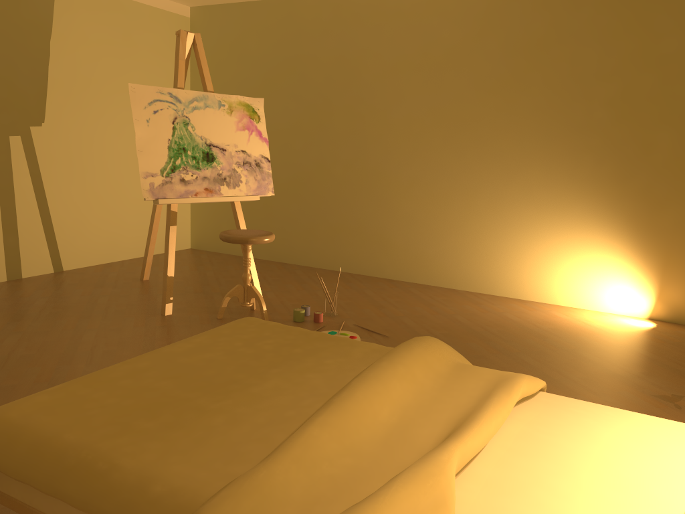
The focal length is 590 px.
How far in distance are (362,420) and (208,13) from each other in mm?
5253

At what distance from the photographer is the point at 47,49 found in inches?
180

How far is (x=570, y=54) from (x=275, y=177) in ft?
8.94

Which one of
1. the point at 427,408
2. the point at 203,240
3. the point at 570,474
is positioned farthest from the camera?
the point at 203,240

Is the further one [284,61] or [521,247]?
[284,61]

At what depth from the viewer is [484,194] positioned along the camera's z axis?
4.68 m

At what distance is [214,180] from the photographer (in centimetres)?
403

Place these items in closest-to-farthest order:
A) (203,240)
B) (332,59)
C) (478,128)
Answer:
1. (478,128)
2. (332,59)
3. (203,240)

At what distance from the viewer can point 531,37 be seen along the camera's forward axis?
4356mm

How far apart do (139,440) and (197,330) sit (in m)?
2.21

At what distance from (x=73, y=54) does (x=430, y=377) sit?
170 inches

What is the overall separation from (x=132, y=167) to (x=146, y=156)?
1.89 meters

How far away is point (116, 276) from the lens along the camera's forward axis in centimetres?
481

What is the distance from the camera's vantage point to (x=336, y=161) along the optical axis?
5272 mm

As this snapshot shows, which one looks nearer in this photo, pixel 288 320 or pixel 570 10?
pixel 288 320

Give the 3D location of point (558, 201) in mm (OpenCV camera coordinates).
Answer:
(1614, -417, 4423)

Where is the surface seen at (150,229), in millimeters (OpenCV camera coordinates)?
(-1482, -214, 4570)

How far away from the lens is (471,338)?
142 inches

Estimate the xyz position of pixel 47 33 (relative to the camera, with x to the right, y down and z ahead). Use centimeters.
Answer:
(-226, -172, 455)

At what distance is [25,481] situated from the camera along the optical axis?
1317 millimetres

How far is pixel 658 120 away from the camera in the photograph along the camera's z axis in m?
4.04

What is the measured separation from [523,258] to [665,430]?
3.06m

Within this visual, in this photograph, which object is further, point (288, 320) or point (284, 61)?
point (284, 61)
